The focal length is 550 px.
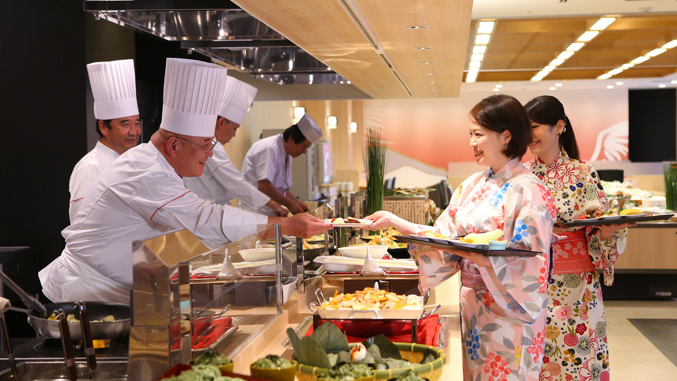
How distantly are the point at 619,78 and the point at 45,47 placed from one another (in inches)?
394

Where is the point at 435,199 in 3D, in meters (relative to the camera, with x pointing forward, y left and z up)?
(7.72, -1.36, -0.13)

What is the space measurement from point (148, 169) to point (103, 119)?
1.47 metres

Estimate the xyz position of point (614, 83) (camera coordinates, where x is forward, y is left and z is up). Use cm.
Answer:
(1134, -570, 220)

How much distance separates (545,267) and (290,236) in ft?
3.05

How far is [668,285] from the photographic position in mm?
5520

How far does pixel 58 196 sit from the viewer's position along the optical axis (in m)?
3.98

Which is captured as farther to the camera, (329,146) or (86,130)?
(329,146)

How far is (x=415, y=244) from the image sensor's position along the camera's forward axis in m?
1.92

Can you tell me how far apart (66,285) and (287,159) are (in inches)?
121

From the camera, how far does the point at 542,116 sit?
2.47 metres

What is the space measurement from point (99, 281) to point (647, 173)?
12903 millimetres

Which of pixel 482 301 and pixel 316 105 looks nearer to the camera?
pixel 482 301

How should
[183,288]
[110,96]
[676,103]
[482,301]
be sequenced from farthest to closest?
[676,103], [110,96], [482,301], [183,288]

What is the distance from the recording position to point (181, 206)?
1.90 metres

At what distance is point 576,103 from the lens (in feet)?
40.4

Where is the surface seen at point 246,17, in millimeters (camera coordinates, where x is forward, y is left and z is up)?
(2492, 418, 785)

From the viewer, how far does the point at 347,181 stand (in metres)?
9.27

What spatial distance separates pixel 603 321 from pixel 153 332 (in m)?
2.03

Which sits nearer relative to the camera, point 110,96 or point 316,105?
point 110,96

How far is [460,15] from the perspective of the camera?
6.06 feet

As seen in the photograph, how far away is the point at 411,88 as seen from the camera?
13.6 feet

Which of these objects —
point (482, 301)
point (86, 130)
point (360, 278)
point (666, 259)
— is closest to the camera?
point (482, 301)
